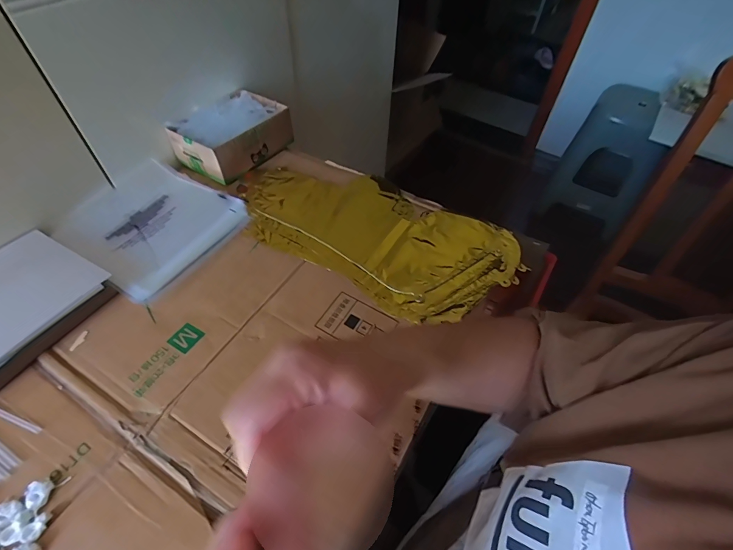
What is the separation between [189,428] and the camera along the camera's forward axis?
399 millimetres

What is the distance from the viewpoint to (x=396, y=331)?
0.285 metres

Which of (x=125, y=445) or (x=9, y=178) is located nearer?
(x=125, y=445)

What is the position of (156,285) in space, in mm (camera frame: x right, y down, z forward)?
(-290, 15, 514)

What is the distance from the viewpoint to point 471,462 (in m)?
0.553

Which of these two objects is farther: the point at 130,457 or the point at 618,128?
the point at 618,128

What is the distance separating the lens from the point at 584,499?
0.698 feet

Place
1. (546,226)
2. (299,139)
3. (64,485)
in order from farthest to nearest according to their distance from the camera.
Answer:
(546,226), (299,139), (64,485)

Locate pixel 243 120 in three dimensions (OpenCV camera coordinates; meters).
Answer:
(-0.226, -0.283, 0.680)

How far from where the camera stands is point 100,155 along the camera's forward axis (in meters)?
0.613

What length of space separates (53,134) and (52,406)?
0.415 m

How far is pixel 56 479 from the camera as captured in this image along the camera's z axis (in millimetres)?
366

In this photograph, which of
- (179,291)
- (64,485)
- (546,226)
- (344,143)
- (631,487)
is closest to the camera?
(631,487)

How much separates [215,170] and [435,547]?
2.064 feet

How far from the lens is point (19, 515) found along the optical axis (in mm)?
342

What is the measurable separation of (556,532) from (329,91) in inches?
48.12

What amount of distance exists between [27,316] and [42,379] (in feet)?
0.283

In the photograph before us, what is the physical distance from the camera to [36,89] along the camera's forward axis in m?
0.533

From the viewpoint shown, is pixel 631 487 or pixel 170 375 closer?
pixel 631 487

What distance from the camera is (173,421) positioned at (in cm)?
40.3

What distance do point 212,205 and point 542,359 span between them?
53.6 centimetres

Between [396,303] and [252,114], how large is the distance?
462mm

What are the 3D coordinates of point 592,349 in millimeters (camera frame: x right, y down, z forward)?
(175, 58, 287)
